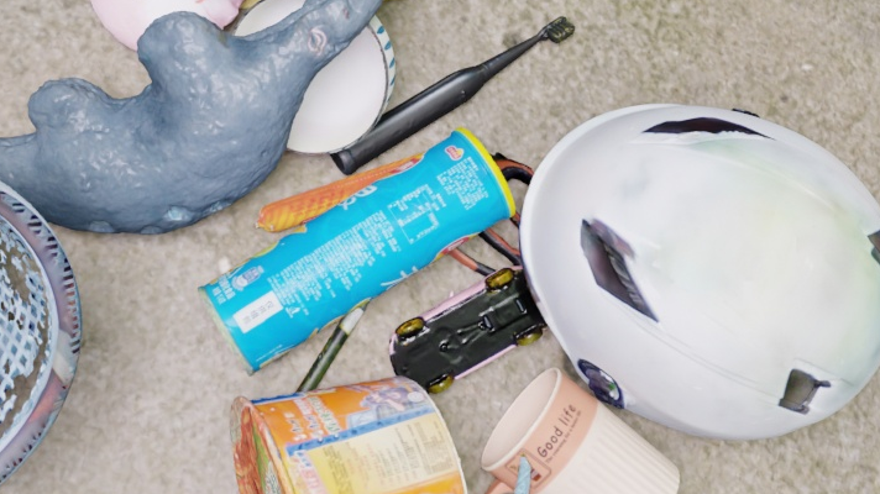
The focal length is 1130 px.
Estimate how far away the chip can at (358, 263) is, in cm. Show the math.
Opposite edges: (222, 328), (496, 163)
True size across the view: about 21.5 cm
Size in pixels = sqrt((496 - 222)^2 + (328 - 163)^2) = 320 px
Distance from the camera = focal length * true size / size in pixels = 1130 * 21.5 / 320 = 75.9 cm
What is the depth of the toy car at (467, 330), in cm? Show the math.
Opposite edges: (393, 372), (532, 297)
True size across the view: about 11.0 cm
Size in pixels = sqrt((532 - 393)^2 + (372 - 297)^2) = 158 px
Distance from the camera = focal length * true size / size in pixels = 1130 * 11.0 / 158 = 78.7 cm
